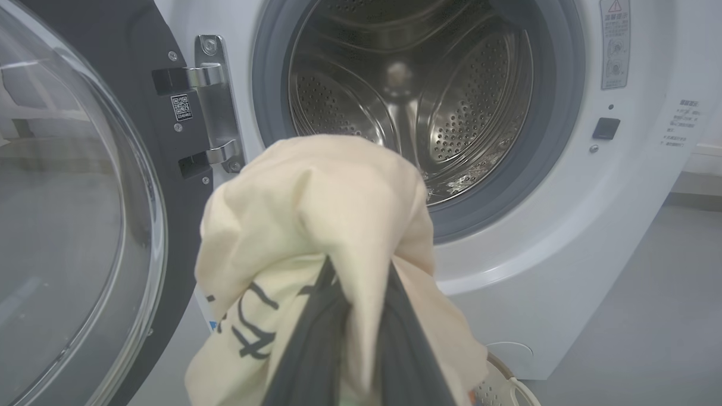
- Looking at this photo, what's the depth of the surface at (376,329)? Report lengths in centimeters. Roughly is fine.
- 7 cm
- Camera distance of the surface at (644,78)? Report lengths in centimeters. Roughly is fine.
- 27 cm
- Quick one: depth of the surface at (540,187)? Report lengths in centimeters. Roughly is fine.
- 34 cm
